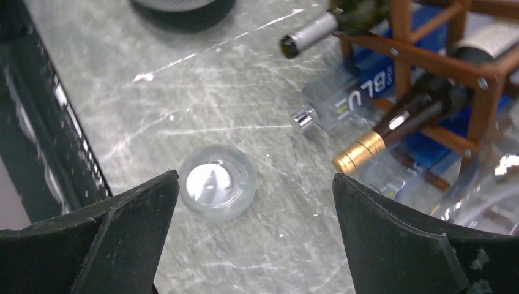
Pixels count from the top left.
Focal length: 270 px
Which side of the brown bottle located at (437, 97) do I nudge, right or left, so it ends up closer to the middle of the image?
right

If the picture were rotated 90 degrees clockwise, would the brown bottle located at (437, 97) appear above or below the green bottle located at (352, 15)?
below

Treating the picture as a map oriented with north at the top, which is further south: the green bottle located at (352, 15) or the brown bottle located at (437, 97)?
the brown bottle

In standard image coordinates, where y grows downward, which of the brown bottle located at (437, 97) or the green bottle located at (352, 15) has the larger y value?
the brown bottle

